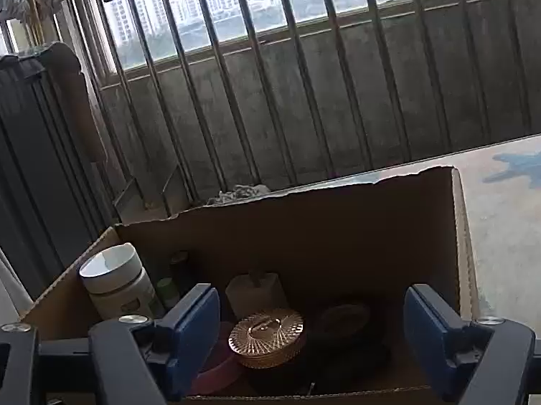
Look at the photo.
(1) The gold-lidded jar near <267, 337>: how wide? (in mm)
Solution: 64 millimetres
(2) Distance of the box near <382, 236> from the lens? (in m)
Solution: 0.487 metres
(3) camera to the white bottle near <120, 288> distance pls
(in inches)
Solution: 19.0 inches
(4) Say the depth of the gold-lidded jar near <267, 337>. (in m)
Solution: 0.439 metres
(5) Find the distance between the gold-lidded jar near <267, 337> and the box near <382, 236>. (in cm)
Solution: 14.0 centimetres
